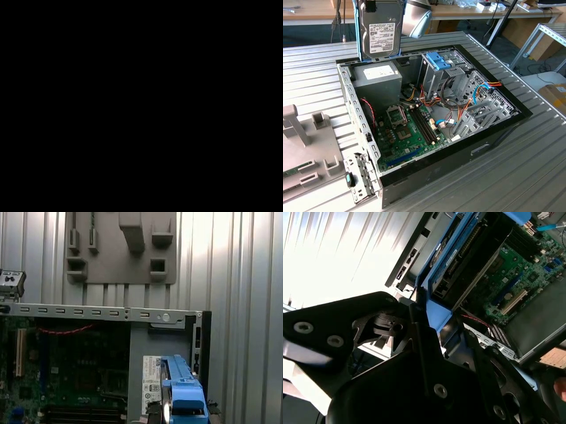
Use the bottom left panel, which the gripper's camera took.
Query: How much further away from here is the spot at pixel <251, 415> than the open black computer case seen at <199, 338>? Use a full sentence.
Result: The depth gap between the open black computer case seen at <199, 338> and the farther spot at pixel <251, 415> is 15.4 centimetres.
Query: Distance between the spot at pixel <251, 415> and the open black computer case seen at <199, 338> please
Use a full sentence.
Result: distance from the spot at pixel <251, 415> to the open black computer case seen at <199, 338> is roughly 26.7 centimetres
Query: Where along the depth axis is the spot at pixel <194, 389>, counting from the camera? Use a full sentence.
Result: The depth of the spot at pixel <194, 389> is 13.5 centimetres.
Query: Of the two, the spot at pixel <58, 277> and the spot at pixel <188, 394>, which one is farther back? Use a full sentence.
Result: Between the spot at pixel <58, 277> and the spot at pixel <188, 394>, the greater distance from the camera belongs to the spot at pixel <58, 277>.
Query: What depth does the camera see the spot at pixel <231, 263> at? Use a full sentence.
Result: Along the camera's viewing axis, the spot at pixel <231, 263> is 47.4 centimetres out.
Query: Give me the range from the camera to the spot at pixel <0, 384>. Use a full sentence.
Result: From the viewpoint of this photo, the spot at pixel <0, 384> is 48.1 centimetres away.
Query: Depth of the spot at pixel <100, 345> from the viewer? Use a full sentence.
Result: The estimated depth of the spot at pixel <100, 345> from the camera is 46.7 centimetres.
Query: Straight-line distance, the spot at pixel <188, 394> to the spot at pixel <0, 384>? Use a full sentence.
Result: Measured point to point, the spot at pixel <188, 394> and the spot at pixel <0, 384> are 45.8 centimetres apart.
